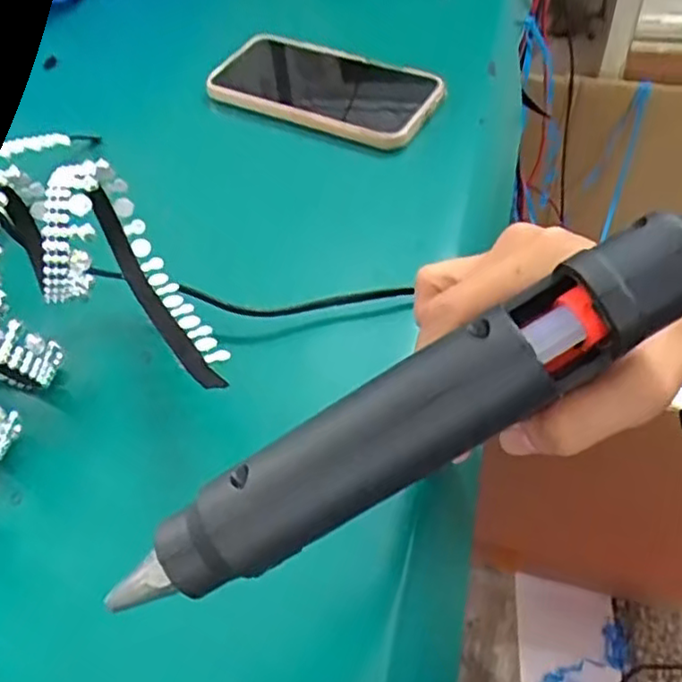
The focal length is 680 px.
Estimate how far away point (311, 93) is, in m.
0.446
